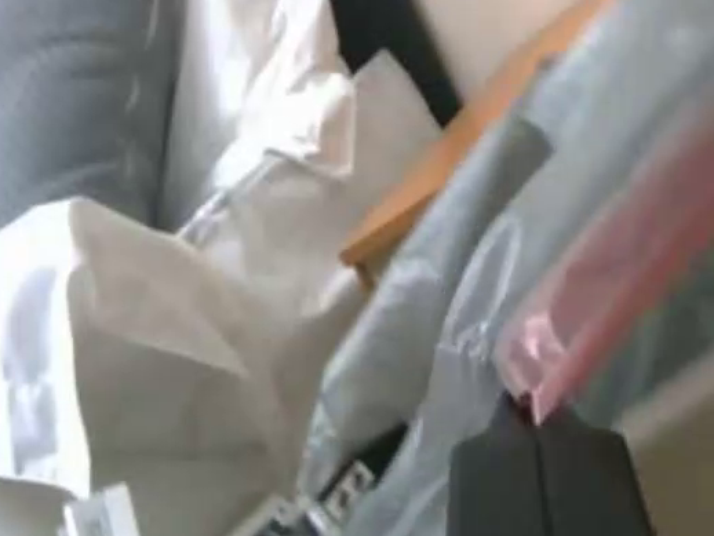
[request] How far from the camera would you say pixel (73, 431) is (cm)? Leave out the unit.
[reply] 36.8
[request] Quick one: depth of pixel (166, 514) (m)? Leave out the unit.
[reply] 0.479
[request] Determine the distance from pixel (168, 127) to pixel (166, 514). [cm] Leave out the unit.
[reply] 38.9
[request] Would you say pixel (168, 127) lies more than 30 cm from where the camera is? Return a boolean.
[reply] True
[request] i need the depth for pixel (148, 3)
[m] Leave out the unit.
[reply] 0.749
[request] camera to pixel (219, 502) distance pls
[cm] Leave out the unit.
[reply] 49.5
